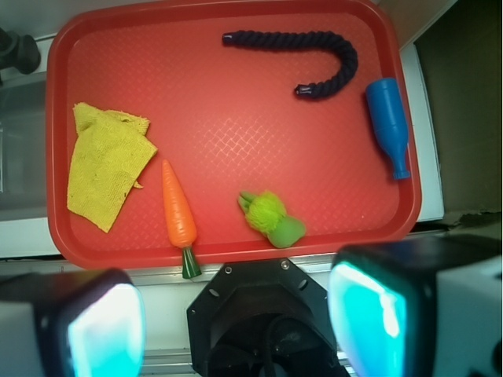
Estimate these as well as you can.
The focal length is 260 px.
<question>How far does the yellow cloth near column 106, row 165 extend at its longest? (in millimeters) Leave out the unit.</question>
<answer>135</answer>
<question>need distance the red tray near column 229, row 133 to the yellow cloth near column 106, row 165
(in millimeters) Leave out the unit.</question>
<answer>137</answer>
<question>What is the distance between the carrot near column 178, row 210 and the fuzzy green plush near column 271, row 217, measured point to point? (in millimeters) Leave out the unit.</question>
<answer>94</answer>
